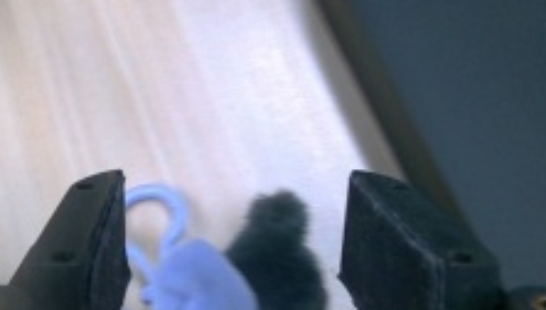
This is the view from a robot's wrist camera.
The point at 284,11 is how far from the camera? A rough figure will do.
20 cm

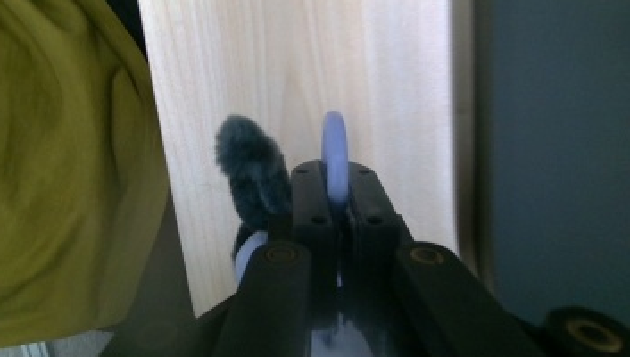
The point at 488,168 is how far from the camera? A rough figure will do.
19 cm

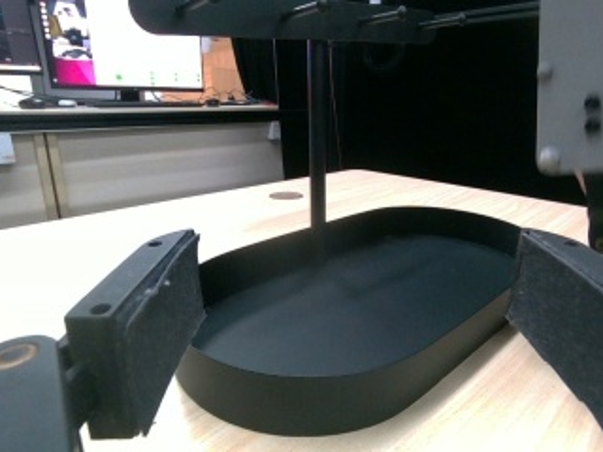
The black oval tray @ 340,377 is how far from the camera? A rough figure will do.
16 cm

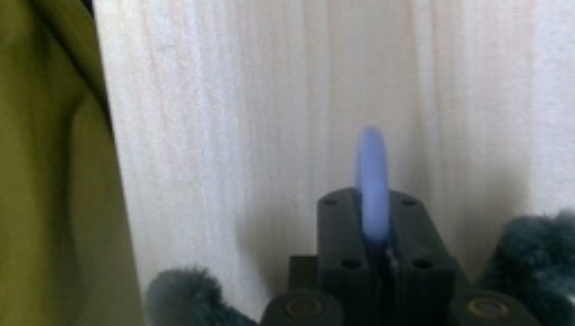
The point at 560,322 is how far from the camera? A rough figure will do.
8 cm

